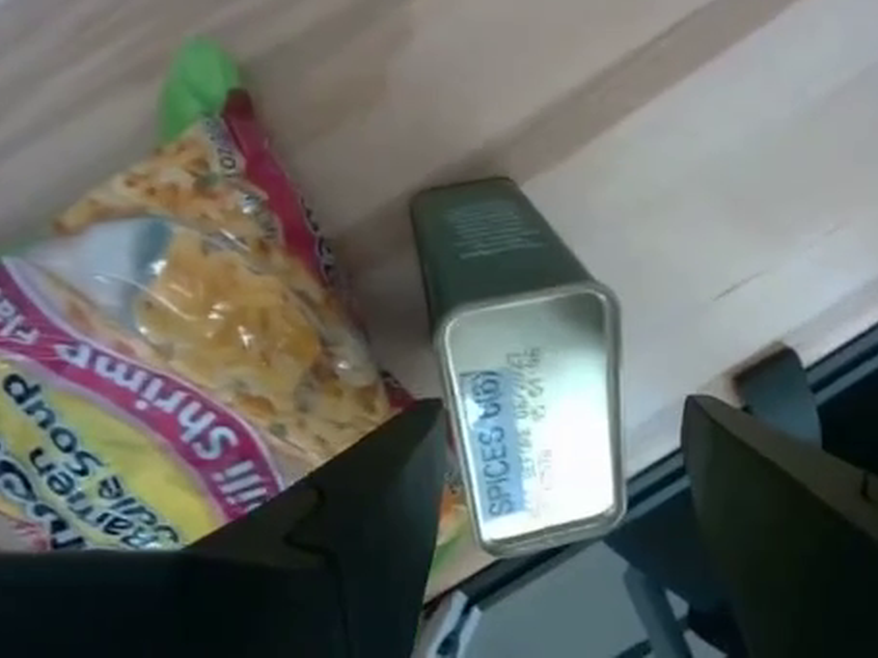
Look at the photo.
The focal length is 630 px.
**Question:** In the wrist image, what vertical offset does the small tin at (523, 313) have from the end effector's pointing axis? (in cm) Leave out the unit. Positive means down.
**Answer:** -1.8

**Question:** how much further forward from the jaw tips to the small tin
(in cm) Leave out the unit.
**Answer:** 0.8

